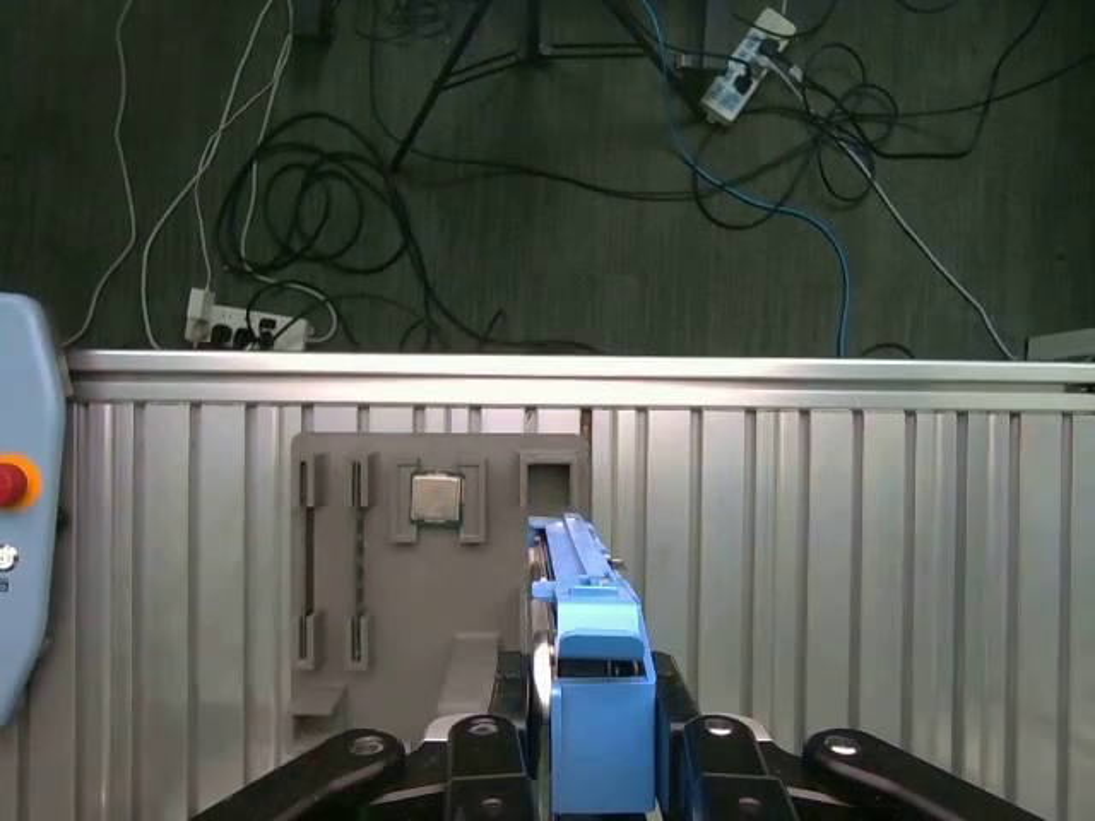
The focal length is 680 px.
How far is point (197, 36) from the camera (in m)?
1.333
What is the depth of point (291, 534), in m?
0.471
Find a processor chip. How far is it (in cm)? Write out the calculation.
Location: (435, 498)
Opposite edges: (436, 472), (436, 524)
Apparent span = 524 − 472 = 52 px
True span ≈ 3.5 cm
Distance = focal length × true span / apparent span = 680 × 3.5 / 52 = 45.8 cm
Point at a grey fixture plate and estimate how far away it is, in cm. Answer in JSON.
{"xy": [368, 567], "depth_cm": 47.5}
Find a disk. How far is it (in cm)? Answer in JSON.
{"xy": [591, 659], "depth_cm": 13.8}
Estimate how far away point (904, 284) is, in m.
1.350
